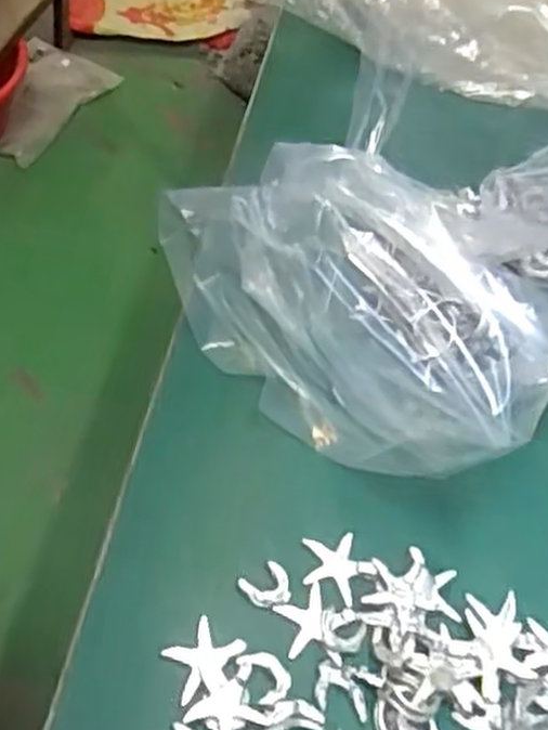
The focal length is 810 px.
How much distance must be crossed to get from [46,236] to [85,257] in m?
0.083

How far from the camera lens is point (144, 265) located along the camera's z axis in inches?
53.58

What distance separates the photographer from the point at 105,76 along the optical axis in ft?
5.230

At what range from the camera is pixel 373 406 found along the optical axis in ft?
1.238

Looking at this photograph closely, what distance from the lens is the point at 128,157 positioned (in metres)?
1.475

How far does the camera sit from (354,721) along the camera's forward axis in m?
0.324

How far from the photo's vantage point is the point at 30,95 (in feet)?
5.004

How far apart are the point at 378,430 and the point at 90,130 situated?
1.296m

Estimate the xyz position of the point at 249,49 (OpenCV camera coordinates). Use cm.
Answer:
(-4.6, -65.4, 160.0)

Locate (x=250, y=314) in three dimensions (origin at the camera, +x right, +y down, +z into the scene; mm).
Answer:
(-13, -27, 405)

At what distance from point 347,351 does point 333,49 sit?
0.878 feet

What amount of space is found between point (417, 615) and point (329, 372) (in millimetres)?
103

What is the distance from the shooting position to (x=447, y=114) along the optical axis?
57.7 centimetres

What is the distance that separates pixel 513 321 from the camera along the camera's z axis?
31.4 centimetres

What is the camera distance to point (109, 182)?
1431mm

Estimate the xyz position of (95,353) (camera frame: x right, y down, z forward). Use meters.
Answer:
(-0.275, -0.021, 1.233)
